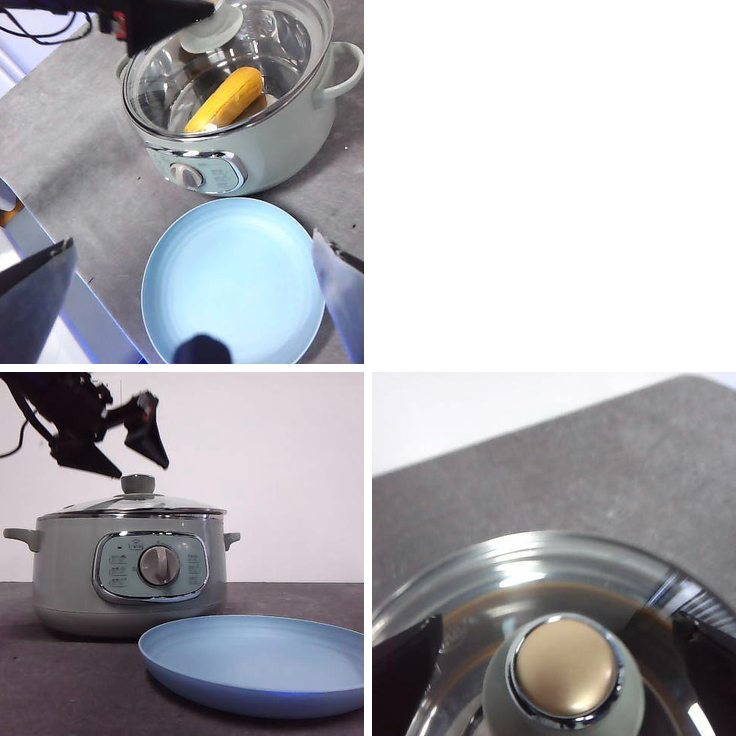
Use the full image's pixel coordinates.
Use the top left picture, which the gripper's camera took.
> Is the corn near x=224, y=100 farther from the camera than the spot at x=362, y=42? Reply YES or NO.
NO
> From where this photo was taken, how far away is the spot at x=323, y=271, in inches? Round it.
5 in
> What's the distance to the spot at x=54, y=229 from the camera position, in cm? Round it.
53 cm
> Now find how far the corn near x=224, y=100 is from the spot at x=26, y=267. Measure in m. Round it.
0.35 m
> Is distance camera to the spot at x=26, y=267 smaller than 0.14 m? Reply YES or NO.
YES
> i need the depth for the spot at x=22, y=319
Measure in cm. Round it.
10 cm
